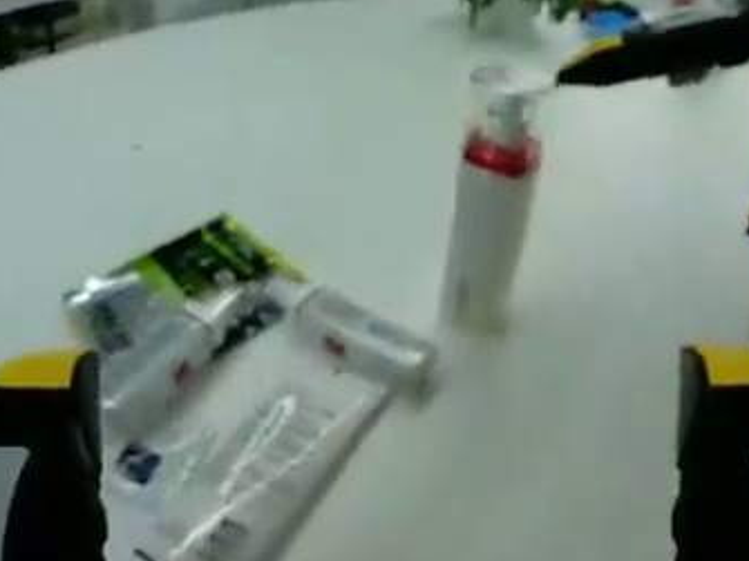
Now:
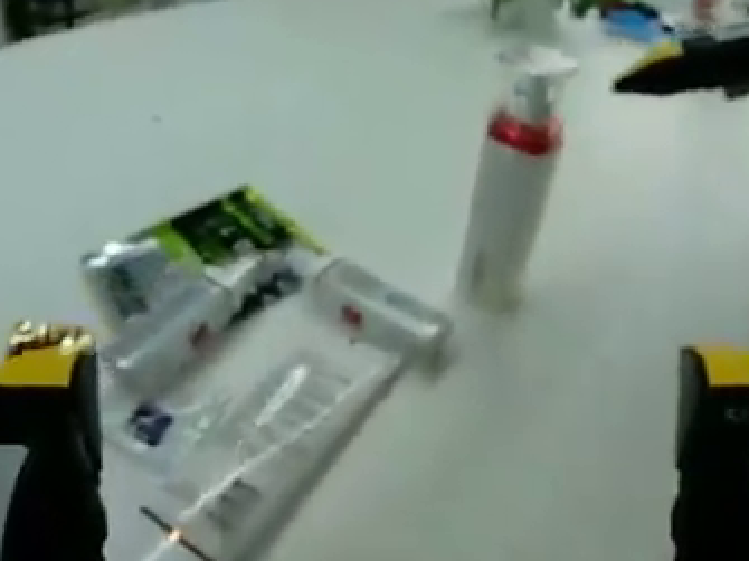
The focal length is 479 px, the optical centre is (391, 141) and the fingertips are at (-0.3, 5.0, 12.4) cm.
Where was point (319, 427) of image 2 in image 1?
[305, 462]
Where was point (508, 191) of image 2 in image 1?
[488, 214]
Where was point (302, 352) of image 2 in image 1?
[287, 385]
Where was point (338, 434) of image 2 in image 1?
[325, 468]
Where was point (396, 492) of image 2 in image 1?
[387, 523]
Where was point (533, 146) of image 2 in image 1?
[510, 168]
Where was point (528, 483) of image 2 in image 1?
[521, 507]
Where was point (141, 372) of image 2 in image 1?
[126, 412]
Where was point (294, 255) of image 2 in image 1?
[274, 286]
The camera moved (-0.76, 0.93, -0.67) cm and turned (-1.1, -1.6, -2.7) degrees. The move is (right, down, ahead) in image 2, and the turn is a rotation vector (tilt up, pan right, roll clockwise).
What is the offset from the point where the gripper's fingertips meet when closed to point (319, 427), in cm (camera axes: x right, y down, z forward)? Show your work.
Match in image 1: (305, 462)
Lens distortion: too large to triangulate
Depth ≈ 19.5 cm
Right of the camera ≈ -3.4 cm
Down from the camera ≈ 13.5 cm
From the fingertips = (right, down, depth) - fingertips = (-3.4, 13.5, 19.5) - (-0.3, 5.0, 12.4) = (-3.1, 8.5, 7.1) cm
Between the fingers? no
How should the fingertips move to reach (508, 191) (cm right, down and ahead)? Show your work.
Match in image 1: (488, 214)
Lens distortion: small
Without the rotation = (488, 214) rotated by (1.1, 1.6, 2.7) degrees = (498, 210)
Disparity in y = 210 - 191 = 19 px
Pixels from centre = 210 - 141 = 69 px
Depth = (focal length · move down - pixels from centre · move ahead) / disparity = (479 · 0.93 - 69 · (-0.67)) / 19 = (445.47 - (-46.23)) / 19 = 491.7 / 19 = 25.9 cm
Right of the camera = (x - centre x) · depth / focal length = (508 - 391) · 25.9 / 479 = 6.3 cm
Down from the camera = (y - centre y) · depth / focal length = (191 - 141) · 25.9 / 479 = 2.7 cm
From the fingertips = (right, down, depth) - fingertips = (6.3, 2.7, 25.9) - (-0.3, 5.0, 12.4) = (6.6, -2.3, 13.5) cm
Between the fingers? no
